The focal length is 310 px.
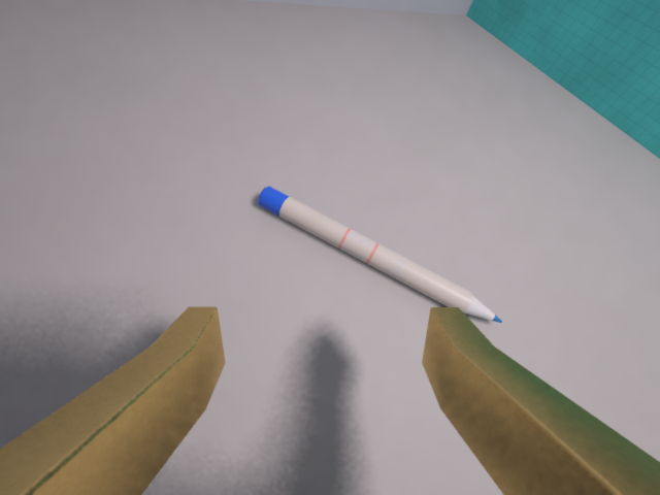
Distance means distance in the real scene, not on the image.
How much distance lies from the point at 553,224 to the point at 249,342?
216 millimetres

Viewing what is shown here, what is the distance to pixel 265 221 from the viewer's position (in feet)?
0.55

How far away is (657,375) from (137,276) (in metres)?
0.26

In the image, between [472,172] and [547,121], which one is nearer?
[472,172]

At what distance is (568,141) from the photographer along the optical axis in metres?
0.29

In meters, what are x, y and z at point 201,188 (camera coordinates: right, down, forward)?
(-0.071, -0.033, 0.172)

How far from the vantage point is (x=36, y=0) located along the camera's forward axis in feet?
0.81

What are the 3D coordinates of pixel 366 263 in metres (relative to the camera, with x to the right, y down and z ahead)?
(0.020, 0.009, 0.165)

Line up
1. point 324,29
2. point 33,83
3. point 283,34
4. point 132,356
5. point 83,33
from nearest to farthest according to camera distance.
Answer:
point 132,356
point 33,83
point 83,33
point 283,34
point 324,29

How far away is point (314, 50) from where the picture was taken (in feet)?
0.96

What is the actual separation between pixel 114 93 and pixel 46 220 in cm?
10.7

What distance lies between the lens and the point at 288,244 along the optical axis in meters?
0.16

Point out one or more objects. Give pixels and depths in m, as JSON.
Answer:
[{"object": "marker", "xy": [373, 254], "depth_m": 0.156}]

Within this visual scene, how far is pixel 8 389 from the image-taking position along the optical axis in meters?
0.10

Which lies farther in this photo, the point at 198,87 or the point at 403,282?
the point at 198,87

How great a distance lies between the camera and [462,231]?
0.635 ft

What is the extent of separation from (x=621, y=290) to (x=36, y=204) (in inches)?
12.88

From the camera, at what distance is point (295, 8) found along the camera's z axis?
1.117 feet
